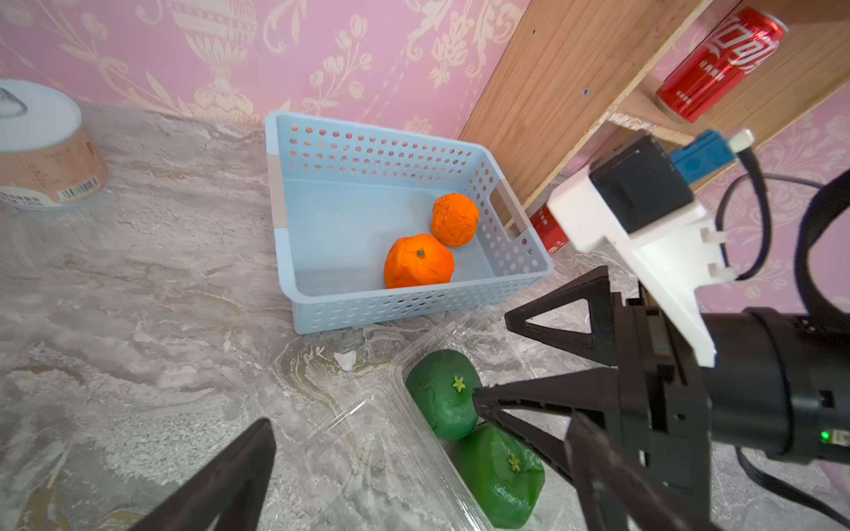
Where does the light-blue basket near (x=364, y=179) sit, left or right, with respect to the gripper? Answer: Left
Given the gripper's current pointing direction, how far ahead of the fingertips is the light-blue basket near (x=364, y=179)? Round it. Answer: 14 inches
